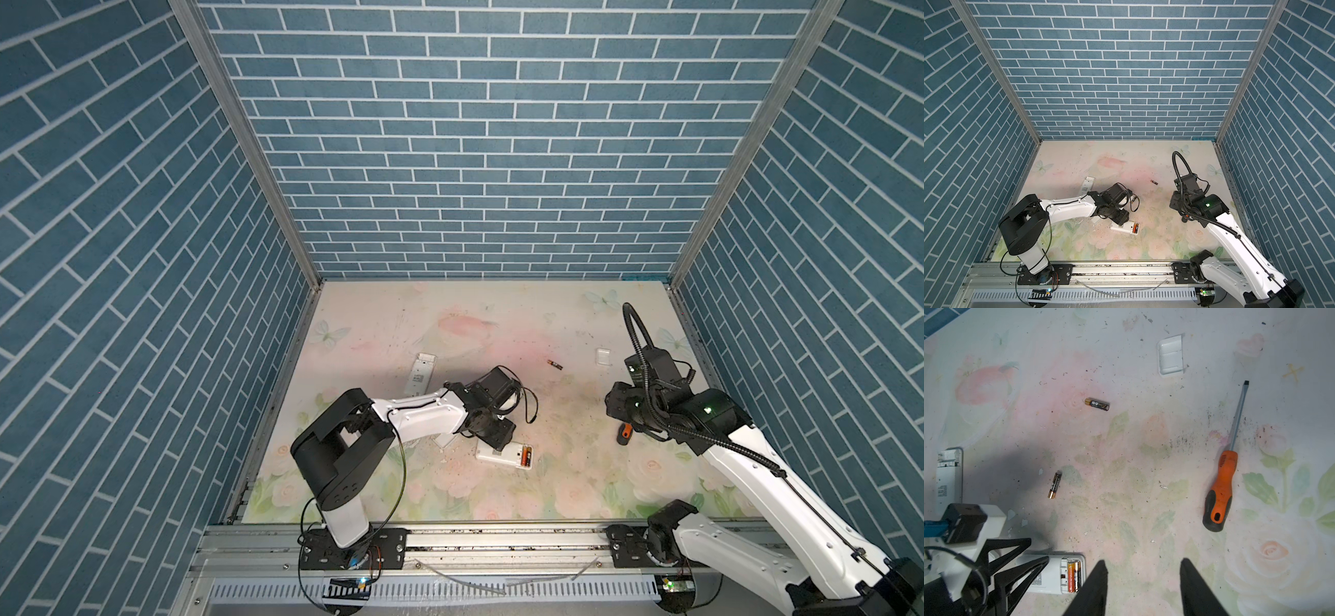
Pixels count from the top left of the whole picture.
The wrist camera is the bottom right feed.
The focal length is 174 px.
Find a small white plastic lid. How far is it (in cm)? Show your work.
Position in the image: (1170, 354)
Opposite edges: (1158, 356), (1182, 355)
Span in the image = sqrt((1182 - 1158)^2 + (356 - 355)^2) = 24 px
Physical span ≈ 3.7 cm
Distance from the camera = focal length * physical span / span in the image = 174 * 3.7 / 24 = 26.8 cm
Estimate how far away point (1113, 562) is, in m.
0.28
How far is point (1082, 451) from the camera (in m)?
0.30
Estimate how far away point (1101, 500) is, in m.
0.29
